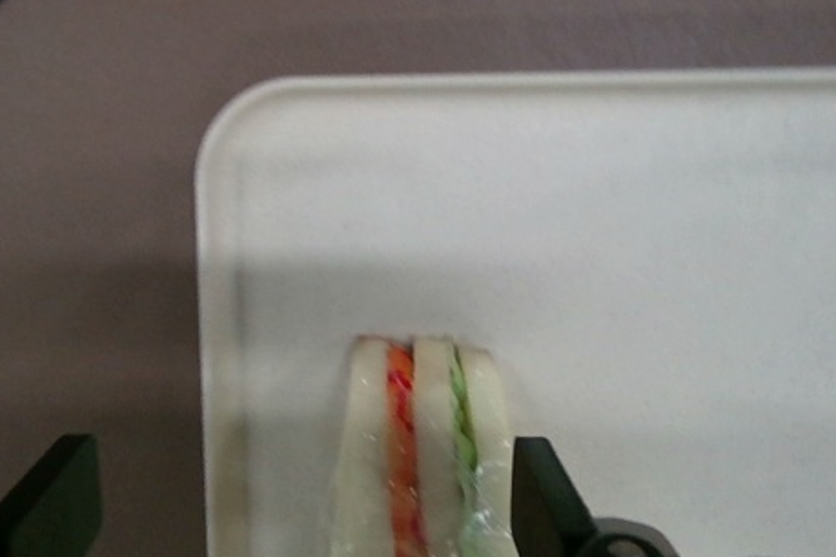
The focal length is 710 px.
The remaining forward travel before the fingers are even with the tray at column 693, row 257 is 6 centimeters.
The planar move that aligns the end effector with the tray at column 693, row 257 is 12 centimeters right and 3 centimeters up.
